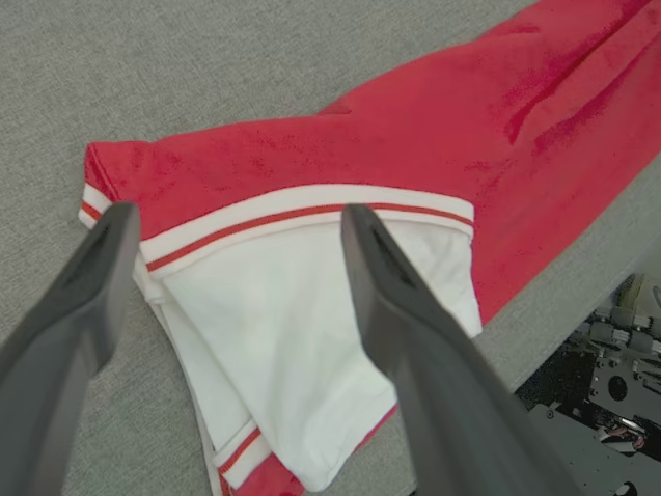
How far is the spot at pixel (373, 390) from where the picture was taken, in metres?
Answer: Approximately 0.250 metres.
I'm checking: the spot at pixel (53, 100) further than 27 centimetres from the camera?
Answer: No.
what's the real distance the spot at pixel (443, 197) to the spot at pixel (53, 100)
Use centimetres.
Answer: Approximately 19.2 centimetres.
